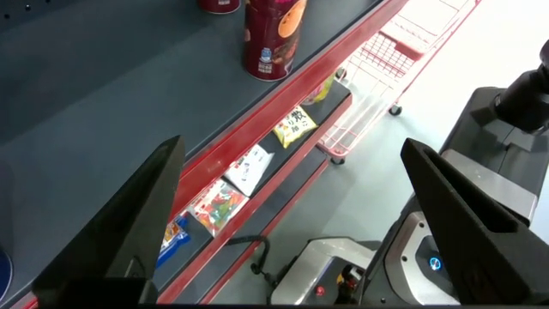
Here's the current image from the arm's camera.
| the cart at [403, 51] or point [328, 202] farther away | point [328, 202] |
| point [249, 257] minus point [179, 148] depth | 100.3 cm |
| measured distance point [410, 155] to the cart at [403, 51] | 77.8 cm |
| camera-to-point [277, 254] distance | 118.6 cm |
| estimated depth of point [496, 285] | 7.5 cm |
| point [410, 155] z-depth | 12.2 cm |
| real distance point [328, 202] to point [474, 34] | 187.4 cm |
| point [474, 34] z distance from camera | 212.2 cm |
